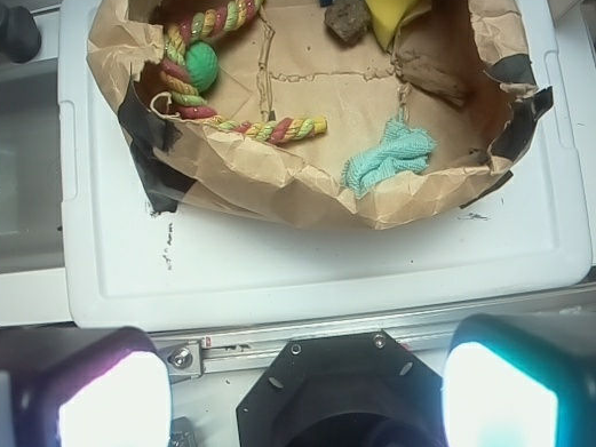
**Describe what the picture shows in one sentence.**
A brown paper bag on a white plastic lid holds a colorful twisted rope, a green ball, a teal cloth and a few other items, with parts of a robot gripper visible at the bottom.

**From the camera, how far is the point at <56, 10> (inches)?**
About 12.2in.

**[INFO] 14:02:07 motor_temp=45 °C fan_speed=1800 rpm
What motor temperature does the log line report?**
The log line reports a motor temperature of 45 °C.

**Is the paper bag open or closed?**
The paper bag is open.

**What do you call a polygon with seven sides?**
A heptagon

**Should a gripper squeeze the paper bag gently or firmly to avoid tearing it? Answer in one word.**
Gently

